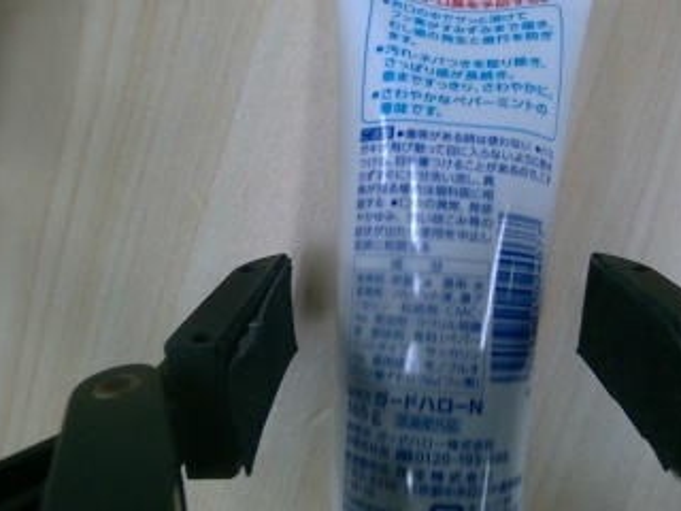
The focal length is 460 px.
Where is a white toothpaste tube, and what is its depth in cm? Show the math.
Location: (458, 67)
Opposite edges: (341, 254), (543, 256)
Apparent size = √((543 − 341)² + (256 − 254)²) = 202 px
Physical size ≈ 4.1 cm
Distance from the camera = focal length × physical size ÷ apparent size = 460 × 4.1 ÷ 202 = 9.3 cm
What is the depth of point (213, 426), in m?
0.065
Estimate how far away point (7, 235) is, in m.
0.117
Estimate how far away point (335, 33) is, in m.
0.117
